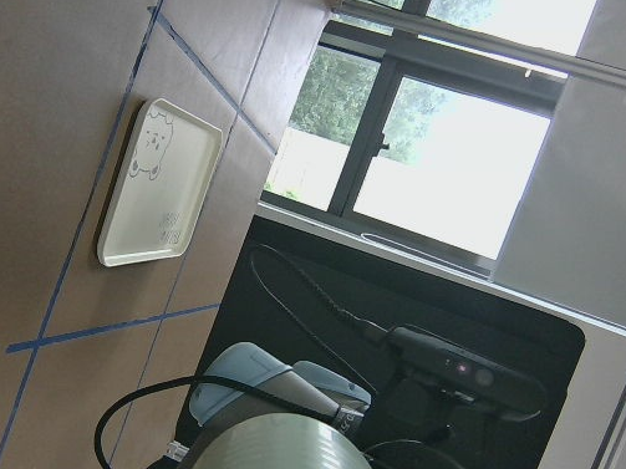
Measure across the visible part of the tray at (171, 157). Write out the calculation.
True size ≈ 22.1 cm
Edge pixels: (136, 261), (186, 112)
Size in the image = √((186 − 136)² + (261 − 112)²) = 157 px
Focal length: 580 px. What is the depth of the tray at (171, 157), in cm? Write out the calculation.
Depth = focal length × true size / size in the image = 580 × 22.1 / 157 = 81.6 cm
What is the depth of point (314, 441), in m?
0.19
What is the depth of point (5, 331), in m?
0.59
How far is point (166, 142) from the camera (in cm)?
79.0
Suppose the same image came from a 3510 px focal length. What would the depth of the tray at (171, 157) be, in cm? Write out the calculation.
Depth = focal length × true size / size in the image = 3510 × 22.1 / 157 = 494.1 cm
